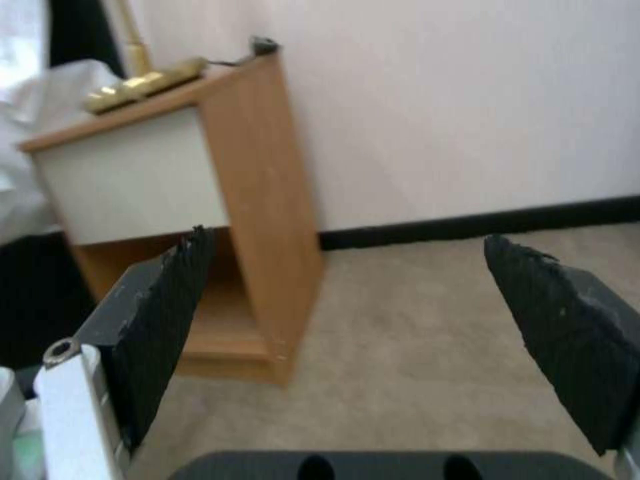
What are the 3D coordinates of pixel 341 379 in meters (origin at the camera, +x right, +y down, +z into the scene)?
(0.041, 0.203, 0.632)

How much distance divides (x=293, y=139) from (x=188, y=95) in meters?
0.336

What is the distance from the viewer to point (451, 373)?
22.77 inches

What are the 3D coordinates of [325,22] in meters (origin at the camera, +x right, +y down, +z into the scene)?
(0.010, -0.377, 0.744)

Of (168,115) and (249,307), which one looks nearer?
(168,115)

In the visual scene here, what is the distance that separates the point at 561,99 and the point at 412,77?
30.6cm

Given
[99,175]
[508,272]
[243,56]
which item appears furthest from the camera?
[243,56]

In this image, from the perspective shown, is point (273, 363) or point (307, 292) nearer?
point (273, 363)

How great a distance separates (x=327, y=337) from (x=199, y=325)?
29.5 cm

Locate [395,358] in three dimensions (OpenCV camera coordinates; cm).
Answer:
(14.5, 17.3, 63.6)

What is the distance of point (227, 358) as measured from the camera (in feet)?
2.241

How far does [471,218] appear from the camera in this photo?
826 mm

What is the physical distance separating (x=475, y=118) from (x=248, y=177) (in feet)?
1.702

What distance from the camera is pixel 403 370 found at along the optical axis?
2.007ft

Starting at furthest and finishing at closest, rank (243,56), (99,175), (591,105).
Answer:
(243,56)
(591,105)
(99,175)

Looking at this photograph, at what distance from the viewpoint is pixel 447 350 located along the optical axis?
0.618 meters

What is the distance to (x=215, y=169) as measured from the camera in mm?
497

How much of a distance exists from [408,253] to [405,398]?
36.3 cm

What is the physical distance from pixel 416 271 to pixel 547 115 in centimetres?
37.7

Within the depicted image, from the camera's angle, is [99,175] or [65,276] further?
[65,276]

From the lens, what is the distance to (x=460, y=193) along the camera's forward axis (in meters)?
0.809

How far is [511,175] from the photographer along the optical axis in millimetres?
761

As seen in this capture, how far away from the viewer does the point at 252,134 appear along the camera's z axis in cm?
59.8
